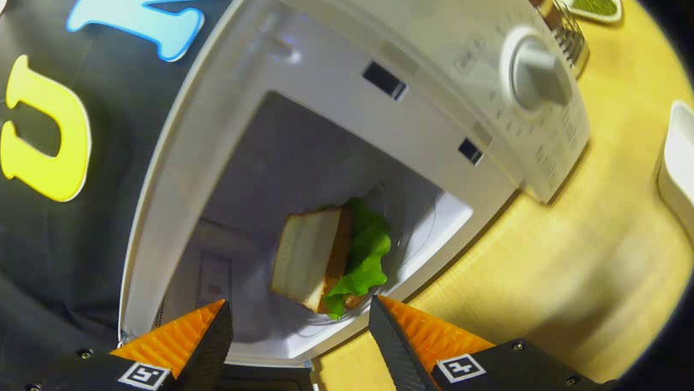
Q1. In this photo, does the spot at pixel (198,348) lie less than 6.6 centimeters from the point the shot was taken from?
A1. no

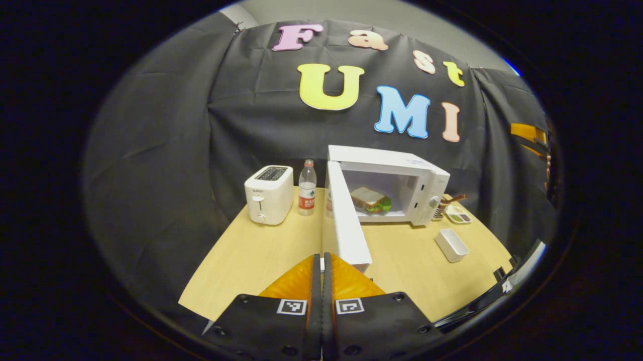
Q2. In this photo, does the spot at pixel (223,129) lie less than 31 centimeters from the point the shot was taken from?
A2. no

